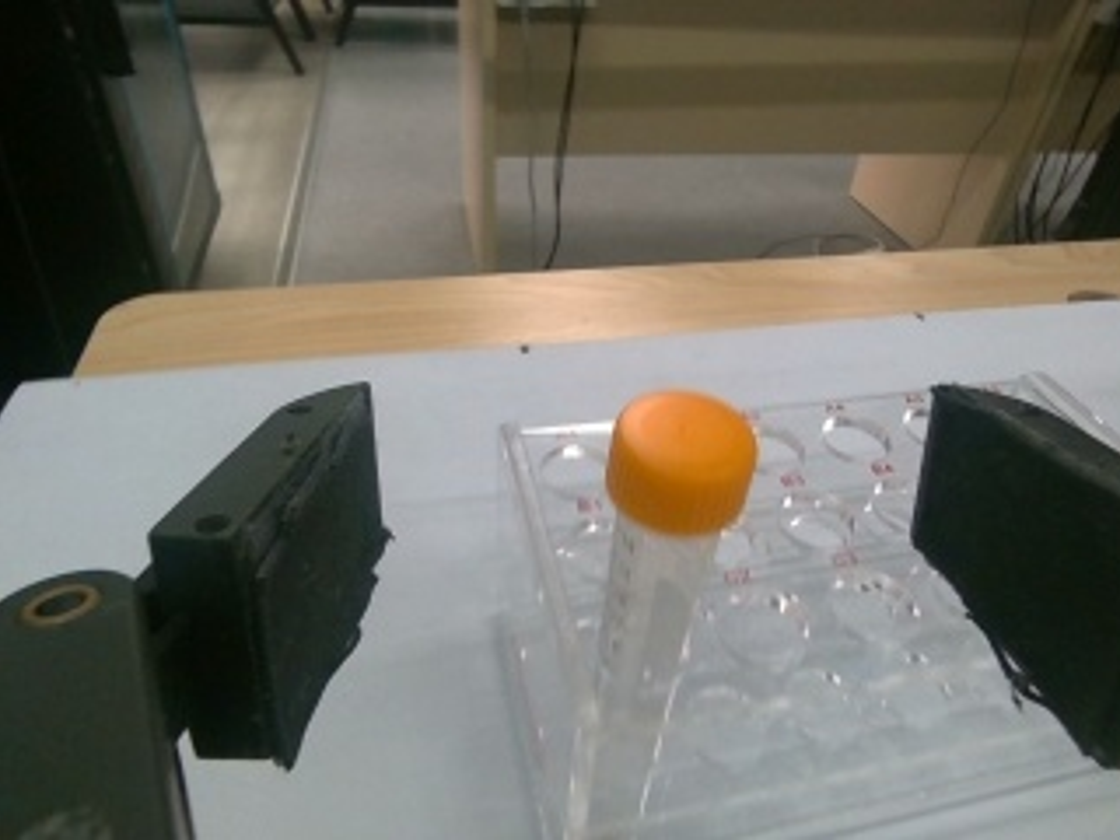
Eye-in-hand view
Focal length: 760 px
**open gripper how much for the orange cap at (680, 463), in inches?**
Around 0.8 in.

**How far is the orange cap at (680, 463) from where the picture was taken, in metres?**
Around 0.103 m.

